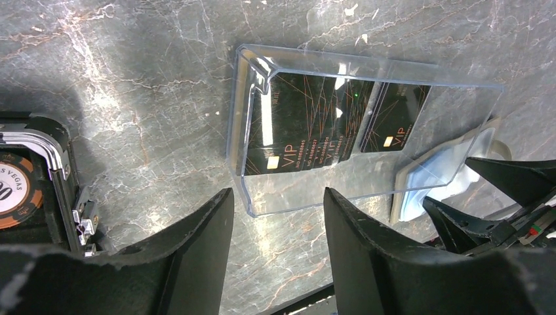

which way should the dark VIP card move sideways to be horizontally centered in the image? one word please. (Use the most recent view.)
Left
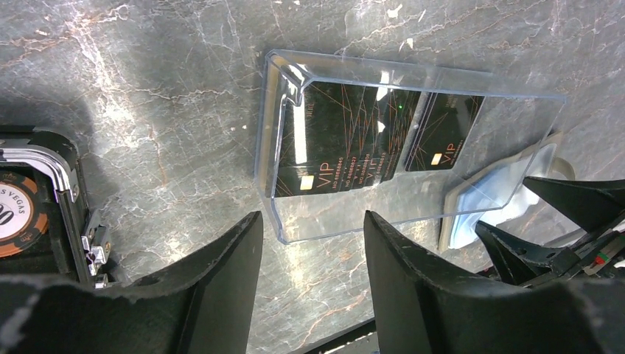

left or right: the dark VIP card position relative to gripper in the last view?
Right
